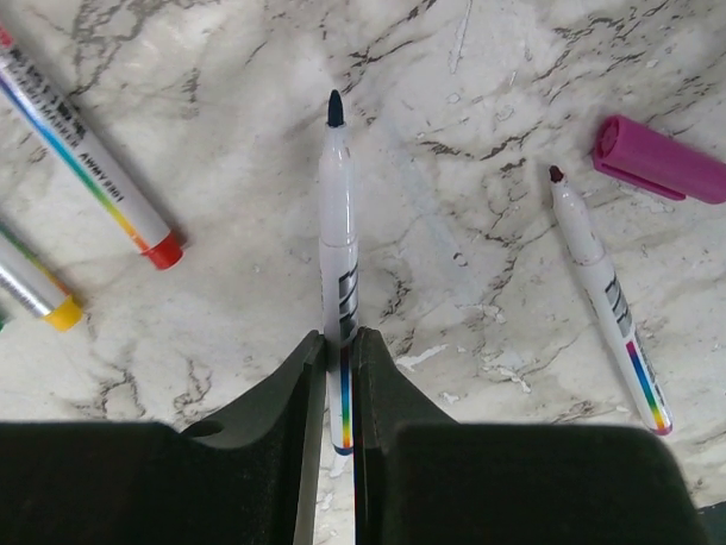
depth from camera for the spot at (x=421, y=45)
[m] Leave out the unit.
0.110
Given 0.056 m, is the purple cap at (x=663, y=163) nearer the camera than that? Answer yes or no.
No.
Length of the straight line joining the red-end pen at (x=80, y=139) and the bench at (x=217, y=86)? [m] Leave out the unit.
0.035
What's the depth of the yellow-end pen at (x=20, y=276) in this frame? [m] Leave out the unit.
0.129
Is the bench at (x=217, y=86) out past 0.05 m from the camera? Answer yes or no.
Yes.
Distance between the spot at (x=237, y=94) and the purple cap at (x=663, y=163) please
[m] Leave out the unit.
0.109
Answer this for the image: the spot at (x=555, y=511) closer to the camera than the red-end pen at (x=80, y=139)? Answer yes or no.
Yes.
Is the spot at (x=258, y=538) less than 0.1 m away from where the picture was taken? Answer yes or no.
Yes.
